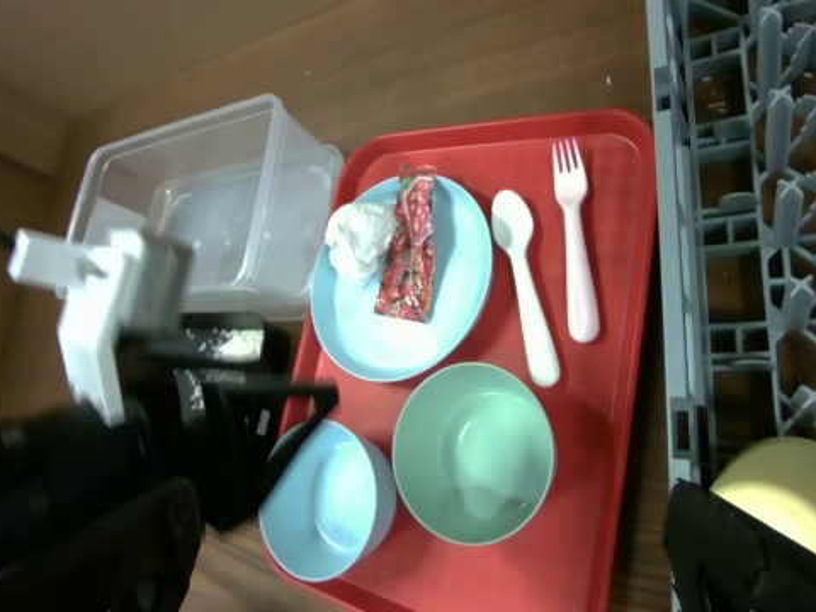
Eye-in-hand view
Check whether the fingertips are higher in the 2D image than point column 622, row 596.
Yes.
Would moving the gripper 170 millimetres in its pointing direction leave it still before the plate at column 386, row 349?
yes
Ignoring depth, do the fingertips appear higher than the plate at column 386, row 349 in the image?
No.
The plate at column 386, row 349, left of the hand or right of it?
I'm going with left.
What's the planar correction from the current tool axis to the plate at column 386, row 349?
Shift 41 millimetres to the left and 163 millimetres down.
